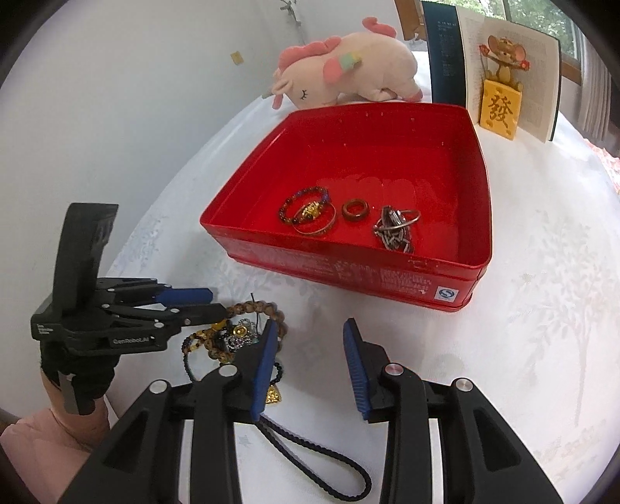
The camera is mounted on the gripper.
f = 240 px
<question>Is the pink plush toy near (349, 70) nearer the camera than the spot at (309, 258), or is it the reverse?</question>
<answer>The spot at (309, 258).</answer>
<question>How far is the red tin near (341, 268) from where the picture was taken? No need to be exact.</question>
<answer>17 cm.</answer>
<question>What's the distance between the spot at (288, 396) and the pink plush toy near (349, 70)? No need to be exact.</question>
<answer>47 cm.</answer>
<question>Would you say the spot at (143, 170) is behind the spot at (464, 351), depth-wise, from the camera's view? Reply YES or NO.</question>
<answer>YES.</answer>
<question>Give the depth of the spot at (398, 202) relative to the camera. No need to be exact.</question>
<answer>23 cm.</answer>
